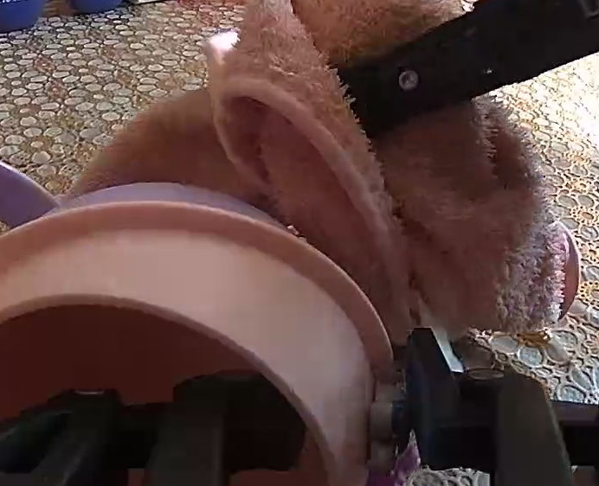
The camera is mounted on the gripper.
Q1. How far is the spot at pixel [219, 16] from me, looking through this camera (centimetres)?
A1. 52

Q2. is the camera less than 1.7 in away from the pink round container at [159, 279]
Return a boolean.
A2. false

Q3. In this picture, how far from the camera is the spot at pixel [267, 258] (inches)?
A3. 4

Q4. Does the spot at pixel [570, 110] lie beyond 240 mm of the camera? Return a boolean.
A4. true

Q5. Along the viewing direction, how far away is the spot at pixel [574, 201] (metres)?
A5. 0.34

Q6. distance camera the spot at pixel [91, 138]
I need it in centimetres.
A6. 35

